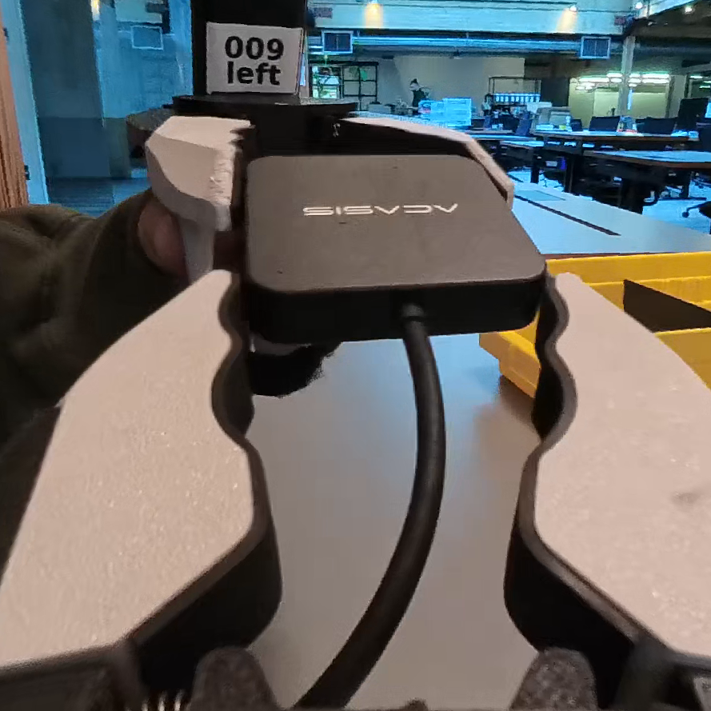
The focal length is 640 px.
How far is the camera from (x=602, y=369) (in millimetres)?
96

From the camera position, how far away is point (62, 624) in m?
0.068

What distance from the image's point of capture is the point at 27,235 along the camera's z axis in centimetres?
33.7

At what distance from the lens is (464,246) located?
5.07 inches

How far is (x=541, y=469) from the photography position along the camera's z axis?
8.1cm

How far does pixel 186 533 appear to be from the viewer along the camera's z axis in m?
0.076

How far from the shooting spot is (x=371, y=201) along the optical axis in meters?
0.140

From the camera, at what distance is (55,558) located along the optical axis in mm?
74
